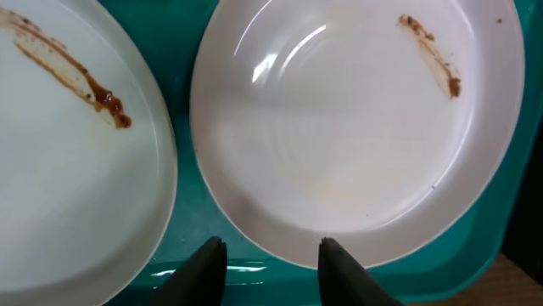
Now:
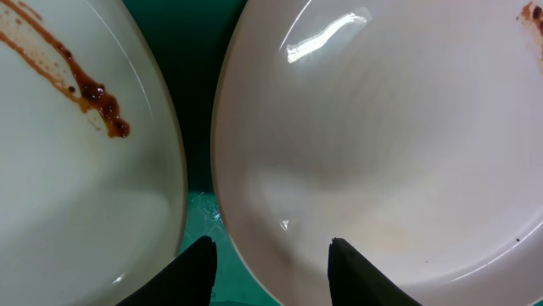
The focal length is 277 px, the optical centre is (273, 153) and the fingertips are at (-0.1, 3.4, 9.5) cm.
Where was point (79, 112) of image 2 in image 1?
[94, 112]
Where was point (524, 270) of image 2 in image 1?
[438, 207]
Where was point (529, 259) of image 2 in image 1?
[441, 199]
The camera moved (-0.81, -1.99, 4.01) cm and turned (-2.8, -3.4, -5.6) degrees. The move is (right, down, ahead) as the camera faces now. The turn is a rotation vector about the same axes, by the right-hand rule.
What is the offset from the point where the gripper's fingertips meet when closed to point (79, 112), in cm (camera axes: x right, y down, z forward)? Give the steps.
Match in image 1: (94, 112)
Lens distortion: small
With the camera's turn undone = (94, 112) rotated by (2.8, 3.4, 5.6) degrees = (120, 84)
Shift in x = 120 − 79 = 41 px
Pixels from centre = 120 − 273 = -153 px
Depth = (focal length × move right − pixels from centre × move ahead) ÷ shift = (277 × (-0.81) − (-153) × 4.01) ÷ 41 = (-224.37 − (-613.53)) ÷ 41 = 389.16 ÷ 41 = 9.5 cm
Right of the camera = (x − centre x) × depth ÷ focal length = (79 − 273) × 9.5 ÷ 277 = -6.7 cm
Down from the camera = (y − centre y) × depth ÷ focal length = (112 − 153) × 9.5 ÷ 277 = -1.4 cm
Offset = (right, down, depth) − fingertips = (-6.7, -1.4, 9.5) − (-0.1, 3.4, 9.5) = (-6.6, -4.8, 0.0) cm
Would the fingertips close on that exact spot? no
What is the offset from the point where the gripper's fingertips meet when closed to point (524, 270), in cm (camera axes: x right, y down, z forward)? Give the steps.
Match in image 1: (438, 207)
Lens distortion: small
With the camera's turn undone = (438, 207) rotated by (2.8, 3.4, 5.6) degrees = (454, 212)
Shift in x = 454 − 524 = -70 px
Pixels from centre = 454 − 273 = 181 px
Depth = (focal length × move right − pixels from centre × move ahead) ÷ shift = (277 × (-0.81) − 181 × 4.01) ÷ (-70) = (-224.37 − 725.81) ÷ (-70) = -950.18 ÷ (-70) = 13.6 cm
Right of the camera ≈ 12.5 cm
Down from the camera ≈ 5.8 cm
Offset = (right, down, depth) − fingertips = (12.5, 5.8, 13.6) − (-0.1, 3.4, 9.5) = (12.6, 2.4, 4.1) cm
Would the fingertips close on that exact spot? no
